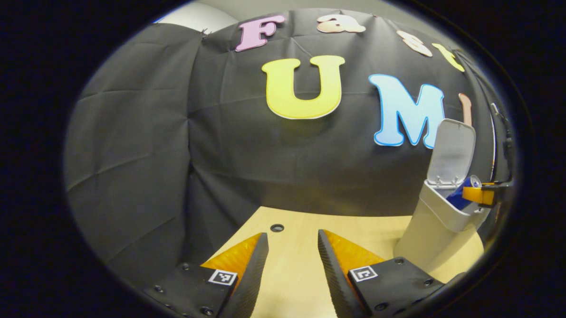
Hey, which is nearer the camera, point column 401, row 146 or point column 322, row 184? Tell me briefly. It's point column 401, row 146.
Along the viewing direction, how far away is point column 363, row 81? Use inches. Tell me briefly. Estimated at 18.4 in.
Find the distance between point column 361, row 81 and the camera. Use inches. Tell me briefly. The depth is 18.4 in.
